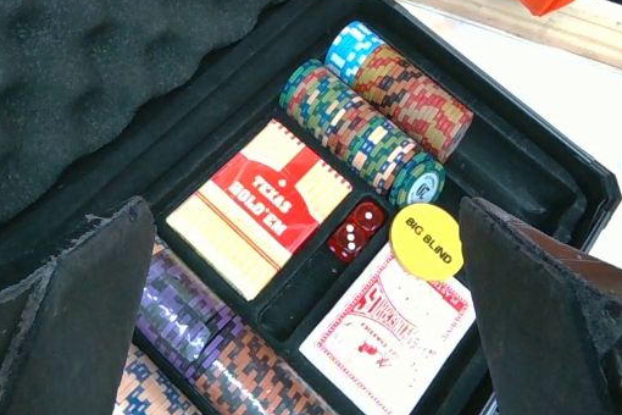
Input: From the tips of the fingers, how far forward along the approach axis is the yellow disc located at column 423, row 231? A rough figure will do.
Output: 8 cm more.
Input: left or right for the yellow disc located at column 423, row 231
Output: Looks like right.
